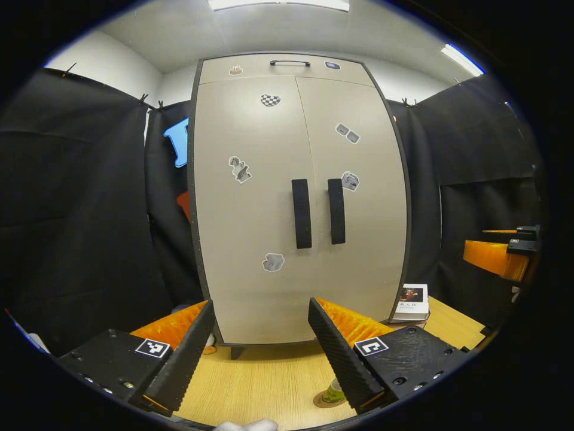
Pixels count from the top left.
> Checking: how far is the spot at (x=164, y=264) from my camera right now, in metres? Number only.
0.940
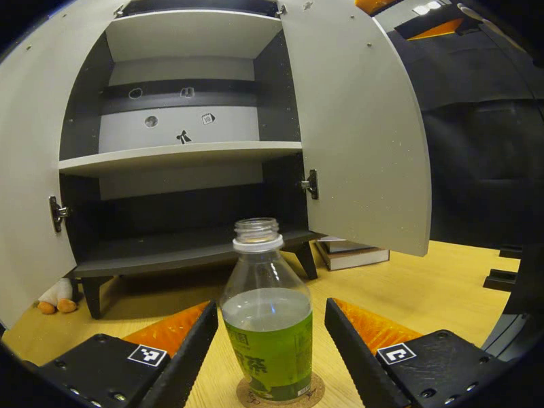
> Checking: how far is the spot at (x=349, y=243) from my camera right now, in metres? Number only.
0.488
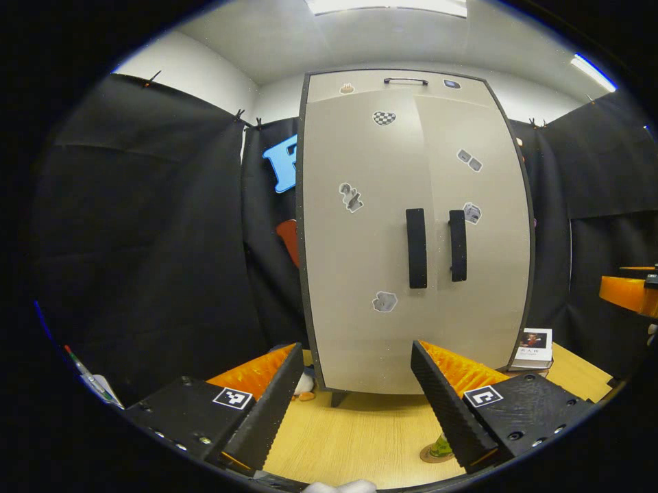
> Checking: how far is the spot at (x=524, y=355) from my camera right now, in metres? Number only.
0.386
